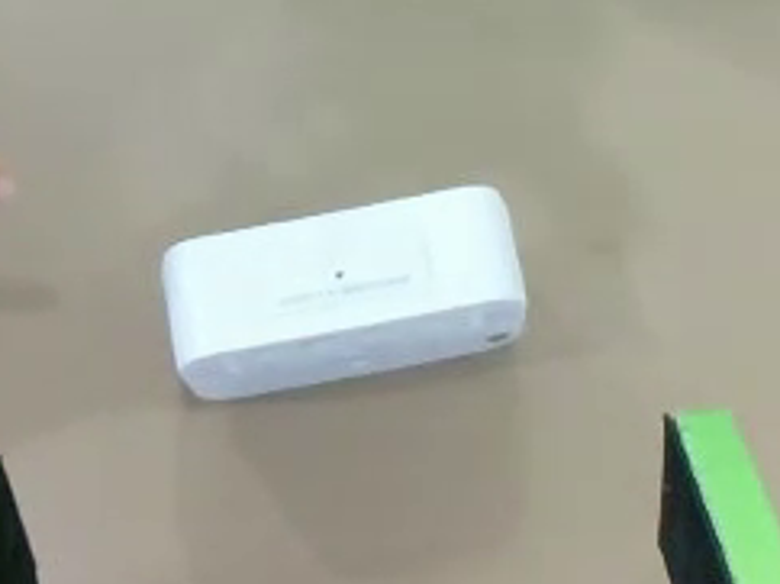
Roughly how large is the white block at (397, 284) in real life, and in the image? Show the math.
Real size ≈ 13.3 cm
Endpoints: (170, 328), (521, 261)
Apparent size = sqrt((521 - 170)^2 + (328 - 261)^2) = 357 px
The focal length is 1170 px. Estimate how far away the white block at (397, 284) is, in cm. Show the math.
Depth = focal length * real size / apparent size = 1170 * 13.3 / 357 = 43.6 cm
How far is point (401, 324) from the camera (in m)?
0.428
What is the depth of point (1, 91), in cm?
56.6
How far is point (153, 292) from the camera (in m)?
0.510
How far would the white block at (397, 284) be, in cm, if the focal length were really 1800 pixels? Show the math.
Depth = focal length * real size / apparent size = 1800 * 13.3 / 357 = 67.1 cm
